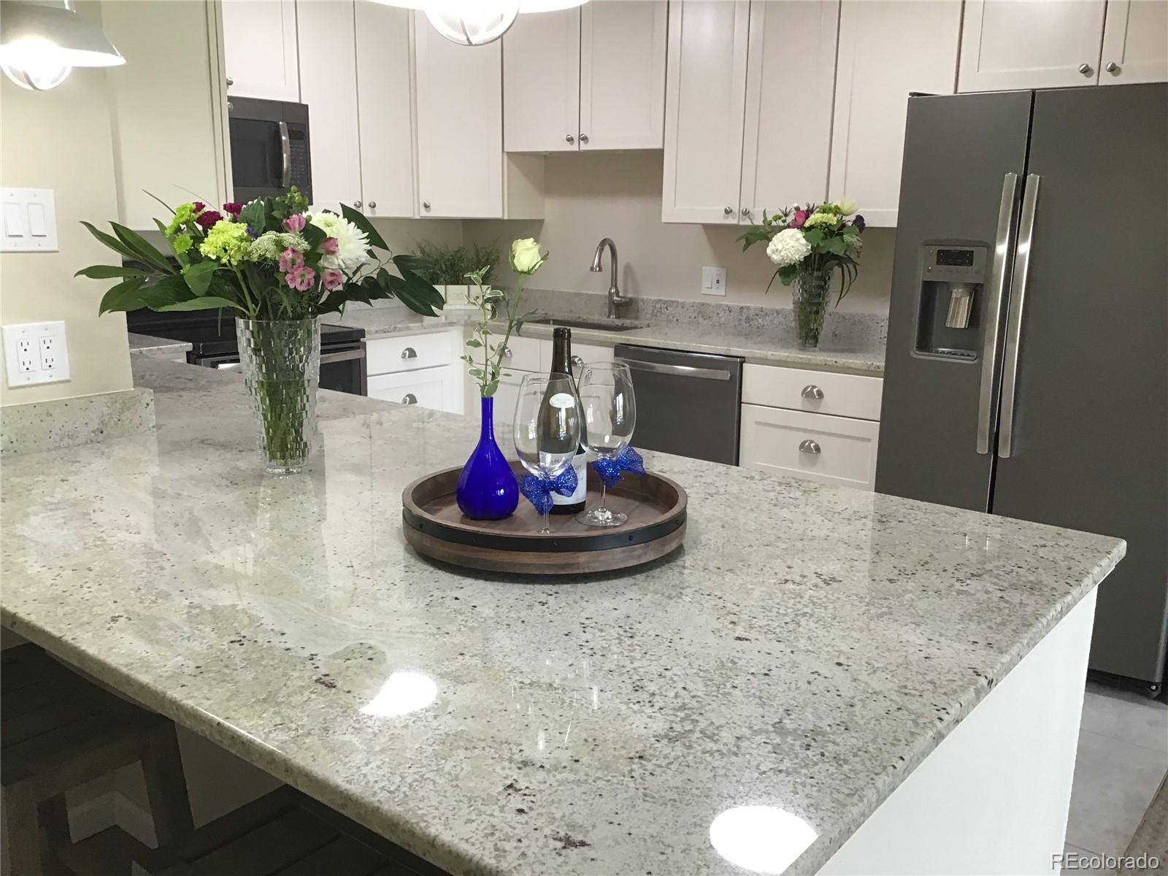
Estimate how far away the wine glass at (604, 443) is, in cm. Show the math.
Edges: (606, 362), (610, 527)
Physical size ≈ 26.0 cm
Size in the image = √((610 - 606)² + (527 - 362)²) = 165 px
Focal length ≈ 1040 px
Depth = focal length × physical size / size in the image = 1040 × 26.0 / 165 = 163.9 cm
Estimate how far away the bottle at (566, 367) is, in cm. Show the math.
Edges: (566, 327), (570, 513)
Physical size ≈ 29.9 cm
Size in the image = √((570 - 566)² + (513 - 327)²) = 186 px
Depth = focal length × physical size / size in the image = 1040 × 29.9 / 186 = 167.2 cm
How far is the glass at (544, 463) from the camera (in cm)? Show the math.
Edges: (547, 374), (547, 532)
Physical size ≈ 23.4 cm
Size in the image = 532 - 374 = 158 px
Depth = focal length × physical size / size in the image = 1040 × 23.4 / 158 = 154.0 cm
